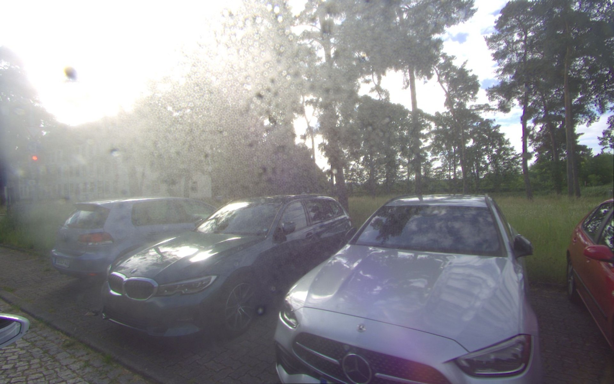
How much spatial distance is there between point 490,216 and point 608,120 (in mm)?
41203

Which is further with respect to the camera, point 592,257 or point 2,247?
point 2,247

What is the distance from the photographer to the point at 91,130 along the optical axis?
2247 centimetres

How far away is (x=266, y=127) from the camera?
9.05 metres

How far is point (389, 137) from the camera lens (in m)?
12.0

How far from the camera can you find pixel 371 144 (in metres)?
48.7

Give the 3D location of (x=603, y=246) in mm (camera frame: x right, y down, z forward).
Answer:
(2991, 476, 3174)

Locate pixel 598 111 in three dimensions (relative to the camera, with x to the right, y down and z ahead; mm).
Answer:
(29706, -8527, 32092)

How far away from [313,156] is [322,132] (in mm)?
834

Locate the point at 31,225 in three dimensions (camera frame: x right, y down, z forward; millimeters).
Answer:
(-8666, 825, 9856)

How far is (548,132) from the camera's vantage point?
42893 mm

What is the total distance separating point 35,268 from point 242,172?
20678mm

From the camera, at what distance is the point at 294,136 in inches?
946

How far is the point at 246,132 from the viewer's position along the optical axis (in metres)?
8.94

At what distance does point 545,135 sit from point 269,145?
3877 cm

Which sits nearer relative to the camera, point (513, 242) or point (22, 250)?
point (513, 242)

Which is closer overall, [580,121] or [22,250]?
[22,250]

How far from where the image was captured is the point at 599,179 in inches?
2636

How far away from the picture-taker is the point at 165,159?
93.5 feet

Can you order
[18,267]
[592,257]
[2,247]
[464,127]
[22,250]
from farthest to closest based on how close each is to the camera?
[464,127]
[2,247]
[22,250]
[18,267]
[592,257]

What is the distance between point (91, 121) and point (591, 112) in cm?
5091

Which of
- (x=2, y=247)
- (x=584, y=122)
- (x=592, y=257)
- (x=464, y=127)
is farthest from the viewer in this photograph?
(x=464, y=127)

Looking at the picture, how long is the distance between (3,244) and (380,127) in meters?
12.3
